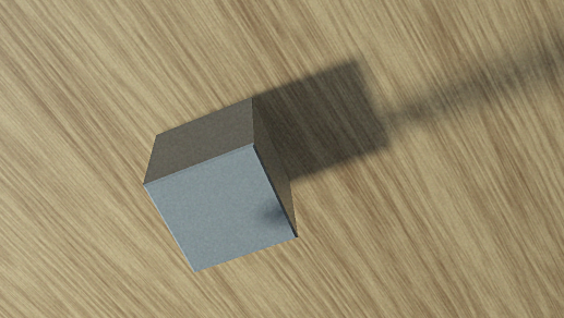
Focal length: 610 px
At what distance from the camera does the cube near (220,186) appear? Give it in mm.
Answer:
~149 millimetres
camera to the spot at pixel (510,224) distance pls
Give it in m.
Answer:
~0.197 metres
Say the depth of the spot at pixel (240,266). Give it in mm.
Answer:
~199 millimetres
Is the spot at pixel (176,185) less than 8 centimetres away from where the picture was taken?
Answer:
no
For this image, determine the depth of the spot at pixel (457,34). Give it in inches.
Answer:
~6.6 inches
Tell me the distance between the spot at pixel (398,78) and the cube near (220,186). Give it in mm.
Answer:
~59 millimetres
